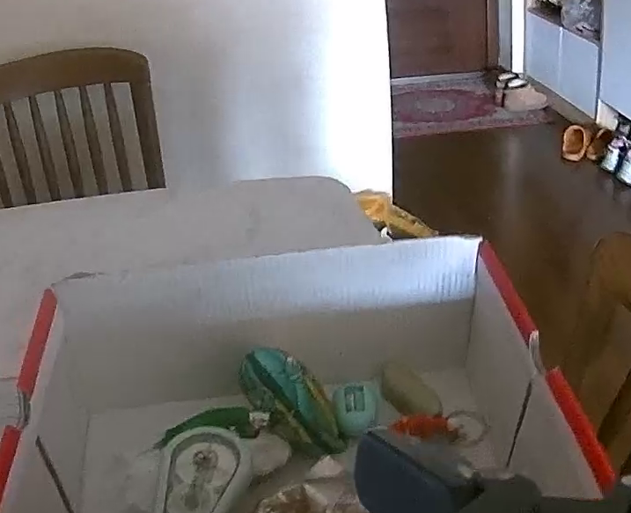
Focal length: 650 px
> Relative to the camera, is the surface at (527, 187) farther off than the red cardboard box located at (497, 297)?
yes
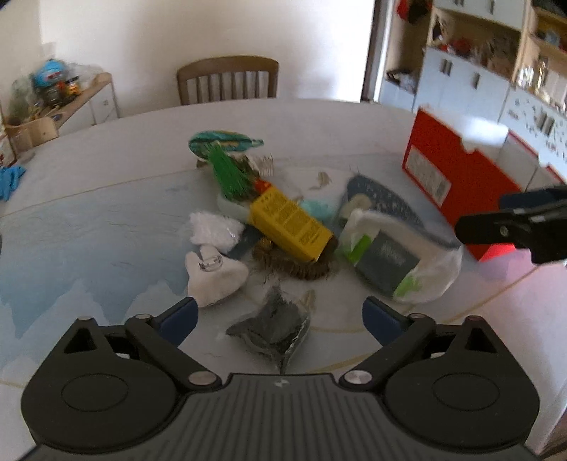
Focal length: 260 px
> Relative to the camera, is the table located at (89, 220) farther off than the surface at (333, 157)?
no
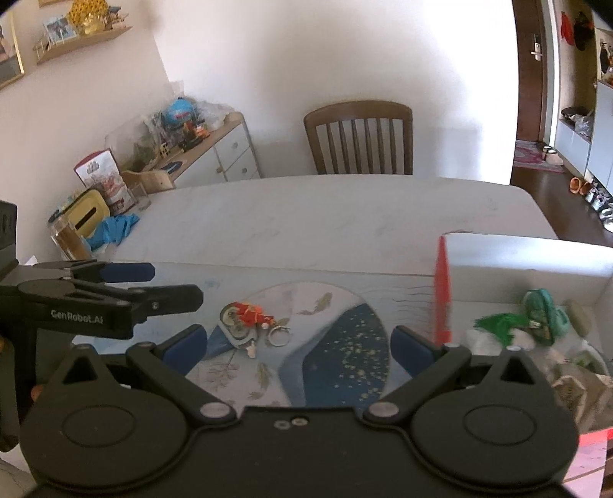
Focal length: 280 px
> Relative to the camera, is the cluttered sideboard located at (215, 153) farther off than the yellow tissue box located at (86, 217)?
yes
